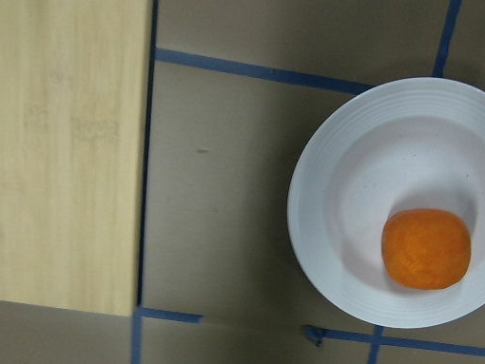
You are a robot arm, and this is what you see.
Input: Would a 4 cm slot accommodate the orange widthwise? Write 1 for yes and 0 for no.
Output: 0
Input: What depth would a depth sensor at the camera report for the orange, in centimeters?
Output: Approximately 36.3 cm.
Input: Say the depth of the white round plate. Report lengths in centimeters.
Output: Approximately 38.2 cm.
